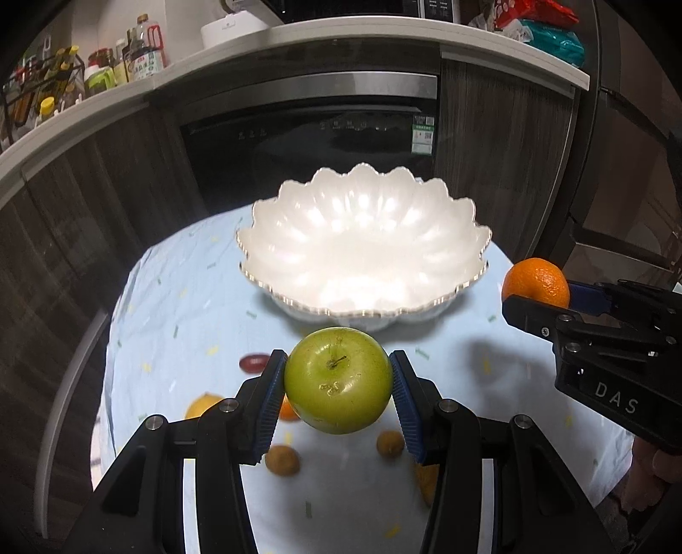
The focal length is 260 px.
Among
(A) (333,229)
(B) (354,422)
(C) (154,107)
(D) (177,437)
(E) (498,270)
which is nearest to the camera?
(D) (177,437)

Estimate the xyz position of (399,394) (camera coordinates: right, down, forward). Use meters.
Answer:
(0.023, 0.040, 0.091)

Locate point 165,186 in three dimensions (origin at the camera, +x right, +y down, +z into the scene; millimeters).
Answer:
(-438, -261, 522)

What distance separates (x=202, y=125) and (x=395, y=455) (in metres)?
0.697

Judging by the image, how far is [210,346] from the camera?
0.254 meters

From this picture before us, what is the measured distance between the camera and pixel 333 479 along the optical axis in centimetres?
16.4

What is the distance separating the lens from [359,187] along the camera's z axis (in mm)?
376

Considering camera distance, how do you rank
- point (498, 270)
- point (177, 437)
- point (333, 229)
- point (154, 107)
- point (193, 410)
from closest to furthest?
point (177, 437) → point (193, 410) → point (498, 270) → point (333, 229) → point (154, 107)

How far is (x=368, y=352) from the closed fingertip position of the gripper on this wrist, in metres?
0.033

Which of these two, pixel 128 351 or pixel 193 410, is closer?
pixel 193 410

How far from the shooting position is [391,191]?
0.369 meters

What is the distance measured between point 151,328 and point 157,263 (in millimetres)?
140

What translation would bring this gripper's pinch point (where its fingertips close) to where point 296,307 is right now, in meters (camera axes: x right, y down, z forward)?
(-0.032, -0.021, 0.071)

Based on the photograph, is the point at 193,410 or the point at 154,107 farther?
the point at 154,107

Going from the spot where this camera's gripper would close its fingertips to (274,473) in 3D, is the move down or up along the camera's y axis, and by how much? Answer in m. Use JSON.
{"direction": "down", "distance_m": 0.112}

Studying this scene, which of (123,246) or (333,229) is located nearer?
(333,229)

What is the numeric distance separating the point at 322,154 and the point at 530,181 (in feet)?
1.583

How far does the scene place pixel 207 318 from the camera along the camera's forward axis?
0.280 metres

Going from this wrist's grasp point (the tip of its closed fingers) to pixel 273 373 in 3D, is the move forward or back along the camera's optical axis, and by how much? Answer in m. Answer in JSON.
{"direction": "back", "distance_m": 0.037}

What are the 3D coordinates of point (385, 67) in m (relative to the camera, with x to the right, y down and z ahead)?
(0.087, -0.409, 0.344)

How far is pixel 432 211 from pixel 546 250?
1.503 feet

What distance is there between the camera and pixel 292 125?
463 millimetres

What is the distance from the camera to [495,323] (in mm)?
243

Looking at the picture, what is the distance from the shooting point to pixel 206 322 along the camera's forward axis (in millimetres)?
276

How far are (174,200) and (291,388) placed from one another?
27.09 inches

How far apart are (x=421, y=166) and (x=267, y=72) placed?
38.1cm

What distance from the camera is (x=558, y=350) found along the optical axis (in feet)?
0.276
